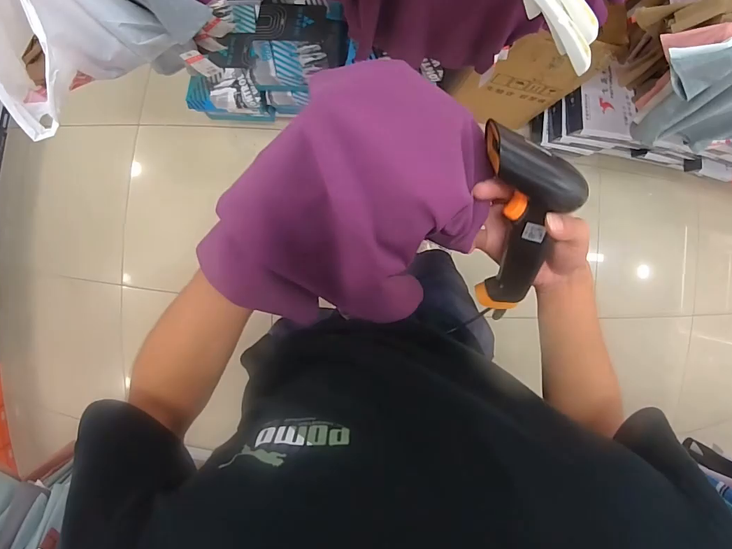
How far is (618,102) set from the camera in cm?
100.1

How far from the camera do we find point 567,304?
0.393 meters

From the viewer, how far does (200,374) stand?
0.365 m

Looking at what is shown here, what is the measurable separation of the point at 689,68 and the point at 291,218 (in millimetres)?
640

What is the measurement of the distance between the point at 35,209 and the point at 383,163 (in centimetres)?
161.2

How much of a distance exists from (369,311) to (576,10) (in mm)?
419

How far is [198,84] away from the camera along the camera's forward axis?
1.030 meters

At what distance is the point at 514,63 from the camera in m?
0.888

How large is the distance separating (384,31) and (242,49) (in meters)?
0.556

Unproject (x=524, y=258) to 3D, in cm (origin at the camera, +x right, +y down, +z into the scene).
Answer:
(13.6, -1.2, 35.3)

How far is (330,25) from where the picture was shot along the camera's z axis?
3.072 ft

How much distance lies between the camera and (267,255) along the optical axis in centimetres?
32.7

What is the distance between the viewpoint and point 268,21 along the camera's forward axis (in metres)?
0.925

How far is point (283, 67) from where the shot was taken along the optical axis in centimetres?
94.6

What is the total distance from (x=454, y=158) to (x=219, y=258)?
7.82 inches

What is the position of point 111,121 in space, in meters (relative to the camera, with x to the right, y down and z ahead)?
(-0.898, -0.500, 1.230)

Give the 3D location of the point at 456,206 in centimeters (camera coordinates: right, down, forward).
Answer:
(6.1, -4.5, 28.3)
